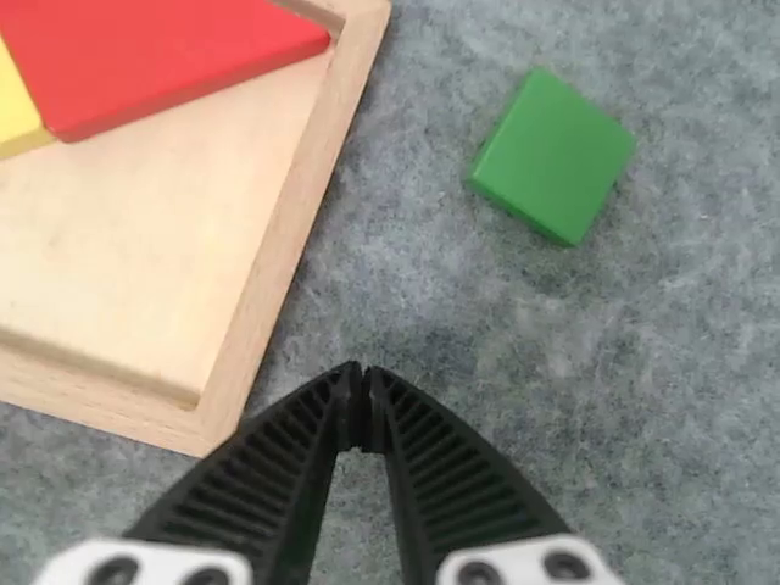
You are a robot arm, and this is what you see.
Operator: teleop here, will the green square at (555,156) fit between the pads at 6cm open? (Y/N)
Robot: Y
Operator: Tell me the distance from the viewpoint to the green square at (555,156). (Unit: cm) Reply in plain English.
Robot: The depth of the green square at (555,156) is 14.9cm.
